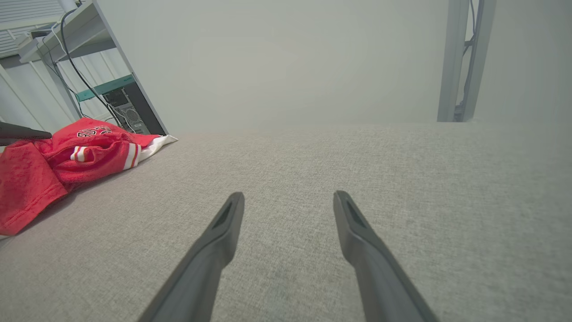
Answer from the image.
* **the spot at pixel column 430, row 108 distance from the spot at pixel column 189, row 26 (inches):** 26
* **the spot at pixel column 278, row 53 minus the spot at pixel column 168, row 256 depth (inches):** 16
* **the spot at pixel column 430, row 108 depth (from camera) (inches):** 19
* **camera-nearest of the spot at pixel column 47, row 65 and the spot at pixel column 501, row 95:** spot at pixel column 501, row 95
* **the spot at pixel column 215, row 237 distance from lens (inches):** 3
* **the spot at pixel column 168, row 256 to the spot at pixel column 278, row 53 dist (inches):** 21
